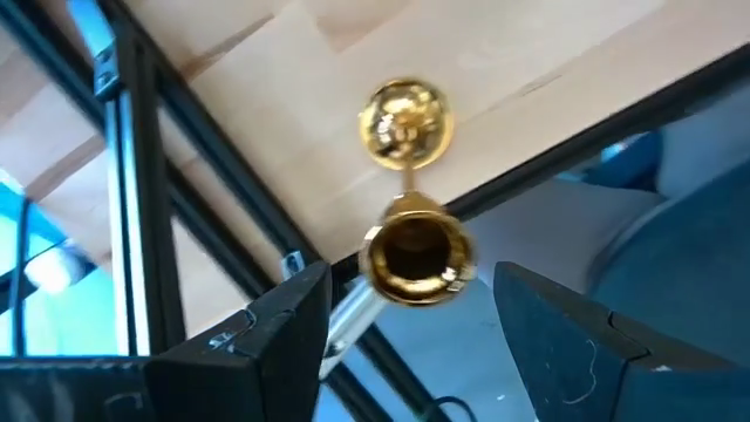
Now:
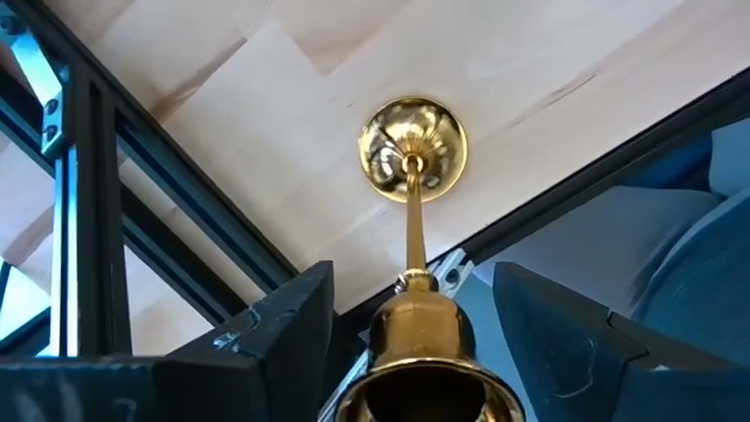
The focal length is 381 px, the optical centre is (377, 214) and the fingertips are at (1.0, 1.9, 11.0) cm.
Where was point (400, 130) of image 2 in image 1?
[396, 106]
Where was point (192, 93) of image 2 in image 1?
[220, 57]
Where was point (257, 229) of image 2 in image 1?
[264, 182]
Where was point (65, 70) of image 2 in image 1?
[117, 26]
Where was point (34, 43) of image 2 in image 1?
[93, 2]
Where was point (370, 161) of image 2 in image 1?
[369, 132]
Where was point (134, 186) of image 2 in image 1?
[162, 135]
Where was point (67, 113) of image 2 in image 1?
[120, 62]
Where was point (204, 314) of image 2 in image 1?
[209, 255]
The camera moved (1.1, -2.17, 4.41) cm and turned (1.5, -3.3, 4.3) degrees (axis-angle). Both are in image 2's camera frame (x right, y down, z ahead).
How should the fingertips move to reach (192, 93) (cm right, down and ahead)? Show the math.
Match in image 1: (220, 57)
Lens distortion: small
With the camera's turn undone = (220, 57) rotated by (-1.5, 3.3, -4.3) degrees = (236, 83)
Parallax in x = 236 - 192 = 44 px
Pixels from centre = 236 - 377 = -141 px
Depth = (focal length * move right - pixels from centre * move ahead) / parallax = (381 * 1.1 - (-141) * 4.41) / 44 = (419.1 - (-621.81)) / 44 = 1040.91 / 44 = 23.7 cm
Right of the camera ~ -11.6 cm
Down from the camera ~ -7.6 cm
From the fingertips = (right, down, depth) - fingertips = (-11.6, -7.6, 23.7) - (1.0, 1.9, 11.0) = (-12.6, -9.5, 12.7) cm
Between the fingers? no
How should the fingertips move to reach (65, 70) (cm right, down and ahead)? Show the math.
Match in image 1: (117, 26)
Lens distortion: small
With the camera's turn undone = (117, 26) rotated by (-1.5, 3.3, -4.3) degrees = (139, 63)
Parallax in x = 139 - 65 = 74 px
Pixels from centre = 139 - 377 = -238 px
Depth = (focal length * move right - pixels from centre * move ahead) / parallax = (381 * 1.1 - (-238) * 4.41) / 74 = (419.1 - (-1049.58)) / 74 = 1468.68 / 74 = 19.8 cm
Right of the camera ~ -16.5 cm
Down from the camera ~ -7.6 cm
From the fingertips = (right, down, depth) - fingertips = (-16.5, -7.6, 19.8) - (1.0, 1.9, 11.0) = (-17.5, -9.5, 8.8) cm
Between the fingers? no
